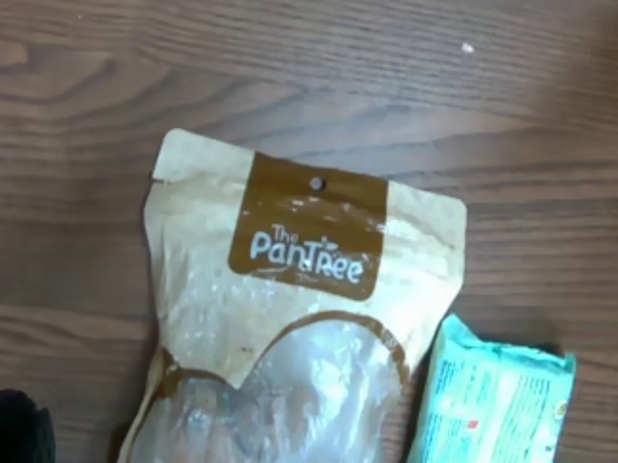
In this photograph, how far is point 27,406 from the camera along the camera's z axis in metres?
0.095

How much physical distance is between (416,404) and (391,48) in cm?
18.5

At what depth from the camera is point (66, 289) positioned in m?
0.303

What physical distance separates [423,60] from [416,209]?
0.079 meters

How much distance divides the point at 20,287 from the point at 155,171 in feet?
0.276

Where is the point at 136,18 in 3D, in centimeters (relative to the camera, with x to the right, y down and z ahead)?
(-8.3, -10.3, 30.1)

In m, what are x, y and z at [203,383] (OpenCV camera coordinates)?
(-0.045, 0.066, 0.276)

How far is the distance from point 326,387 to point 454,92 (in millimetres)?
163

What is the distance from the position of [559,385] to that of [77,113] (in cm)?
27.1

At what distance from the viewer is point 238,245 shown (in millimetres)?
283

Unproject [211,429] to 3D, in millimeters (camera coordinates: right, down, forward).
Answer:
(-43, 87, 280)

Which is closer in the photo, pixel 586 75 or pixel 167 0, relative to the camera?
pixel 167 0

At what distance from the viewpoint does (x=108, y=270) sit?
305mm

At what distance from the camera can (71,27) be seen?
0.298m

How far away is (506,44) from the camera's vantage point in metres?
0.324

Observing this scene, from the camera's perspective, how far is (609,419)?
341 millimetres

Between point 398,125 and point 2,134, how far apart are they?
0.191 m

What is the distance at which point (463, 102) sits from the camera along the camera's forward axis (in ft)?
1.058

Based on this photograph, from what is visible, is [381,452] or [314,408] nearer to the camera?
[314,408]

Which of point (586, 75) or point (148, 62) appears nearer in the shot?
point (148, 62)

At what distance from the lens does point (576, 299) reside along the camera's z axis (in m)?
0.335
